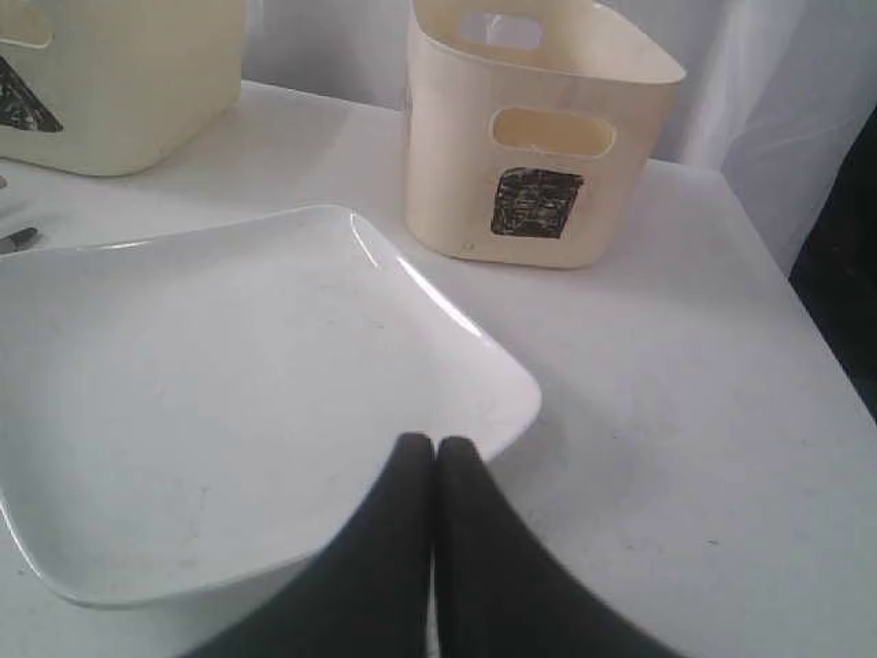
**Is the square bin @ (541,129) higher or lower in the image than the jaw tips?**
higher

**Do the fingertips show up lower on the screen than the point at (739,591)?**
no

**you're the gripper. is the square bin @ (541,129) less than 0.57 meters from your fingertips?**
yes

